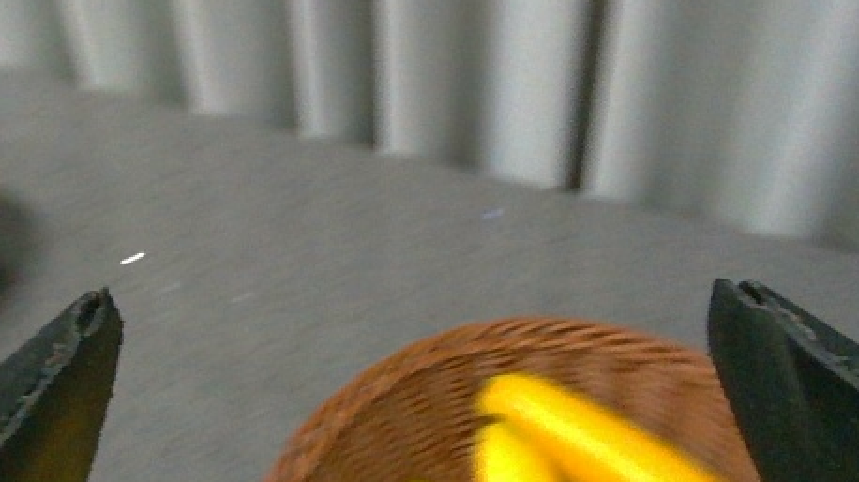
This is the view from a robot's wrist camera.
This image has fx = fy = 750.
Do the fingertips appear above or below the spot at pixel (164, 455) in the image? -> above
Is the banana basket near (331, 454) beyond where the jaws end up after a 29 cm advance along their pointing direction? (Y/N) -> N
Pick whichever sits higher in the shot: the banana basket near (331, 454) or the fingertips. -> the fingertips
